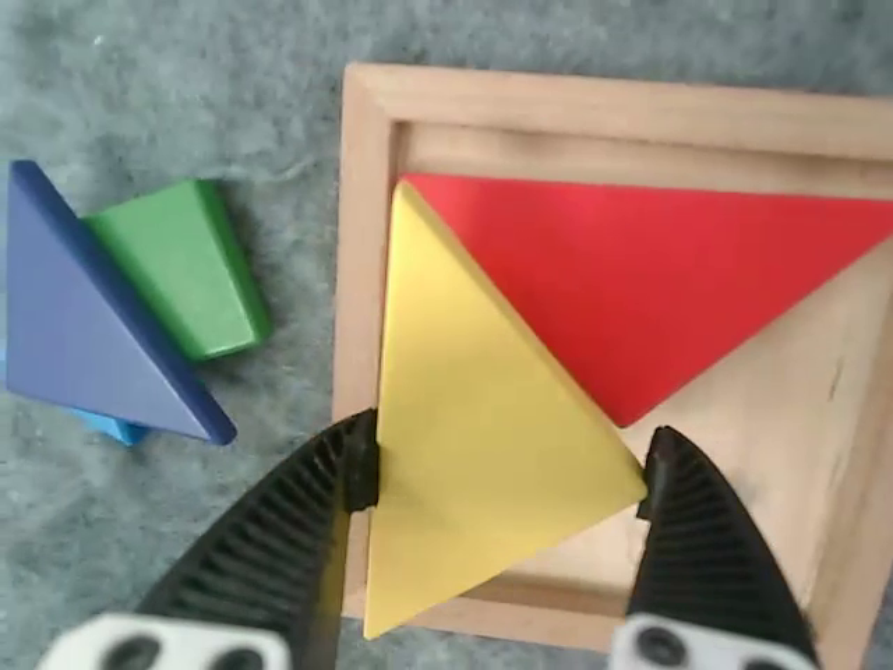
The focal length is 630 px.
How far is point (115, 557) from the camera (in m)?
0.187
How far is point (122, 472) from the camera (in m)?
0.182
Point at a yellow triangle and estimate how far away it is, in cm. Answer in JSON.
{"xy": [504, 461], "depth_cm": 12.4}
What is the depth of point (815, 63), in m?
0.133
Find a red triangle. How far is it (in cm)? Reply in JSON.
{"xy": [639, 285], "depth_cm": 13.5}
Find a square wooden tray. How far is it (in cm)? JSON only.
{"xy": [791, 412], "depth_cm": 14.3}
